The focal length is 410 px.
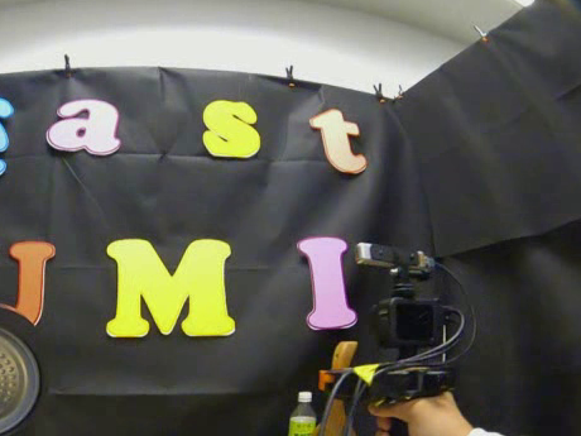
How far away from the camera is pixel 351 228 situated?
1298 millimetres

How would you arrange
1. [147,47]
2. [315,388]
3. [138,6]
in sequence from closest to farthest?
[315,388] < [147,47] < [138,6]

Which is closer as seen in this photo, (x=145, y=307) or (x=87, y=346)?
(x=87, y=346)

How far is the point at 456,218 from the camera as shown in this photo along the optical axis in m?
1.297

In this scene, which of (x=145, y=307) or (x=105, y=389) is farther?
(x=145, y=307)

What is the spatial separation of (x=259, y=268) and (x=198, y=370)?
1.224ft

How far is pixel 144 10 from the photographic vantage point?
6.596 feet

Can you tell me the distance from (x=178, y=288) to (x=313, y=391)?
1.711 ft

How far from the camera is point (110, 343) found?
3.004 feet

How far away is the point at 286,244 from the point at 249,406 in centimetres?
53.8

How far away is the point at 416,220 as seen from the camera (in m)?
1.399

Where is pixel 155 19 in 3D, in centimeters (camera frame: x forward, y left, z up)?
(198.6, 58.9, 132.7)

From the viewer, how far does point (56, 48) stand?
168.3cm

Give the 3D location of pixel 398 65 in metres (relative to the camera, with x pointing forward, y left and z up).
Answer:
(2.298, -0.774, 1.083)

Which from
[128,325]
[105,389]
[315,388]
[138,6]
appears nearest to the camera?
[105,389]

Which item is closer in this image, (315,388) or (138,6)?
(315,388)

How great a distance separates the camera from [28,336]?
40.4cm

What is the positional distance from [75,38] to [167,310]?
174.6 cm

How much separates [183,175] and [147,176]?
11.1cm

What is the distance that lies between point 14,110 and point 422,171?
1.420m

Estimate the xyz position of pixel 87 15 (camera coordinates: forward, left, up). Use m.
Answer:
(1.867, 0.946, 1.404)

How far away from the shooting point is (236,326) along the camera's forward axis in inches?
42.11

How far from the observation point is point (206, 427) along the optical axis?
0.924 meters
